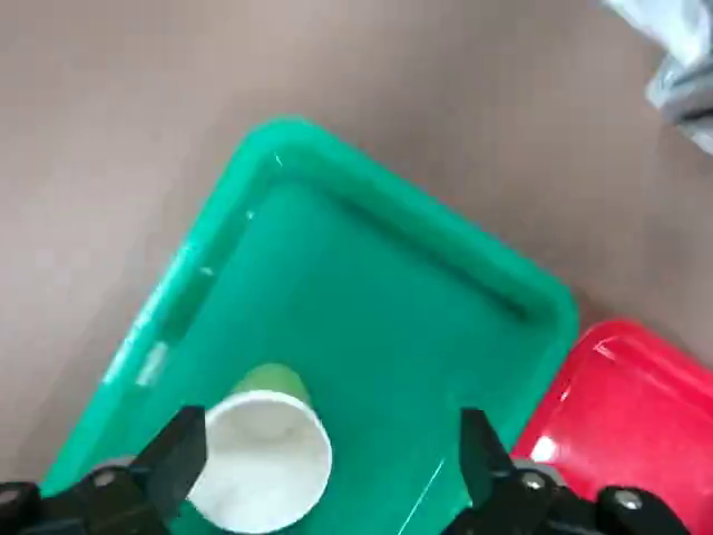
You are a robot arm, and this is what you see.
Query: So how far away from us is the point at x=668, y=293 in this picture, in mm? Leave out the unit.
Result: 347
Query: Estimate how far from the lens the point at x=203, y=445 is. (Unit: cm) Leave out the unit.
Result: 14.0
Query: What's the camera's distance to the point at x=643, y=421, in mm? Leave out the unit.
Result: 350
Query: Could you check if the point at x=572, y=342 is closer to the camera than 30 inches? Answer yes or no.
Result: Yes
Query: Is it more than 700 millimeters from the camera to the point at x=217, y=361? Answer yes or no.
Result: No
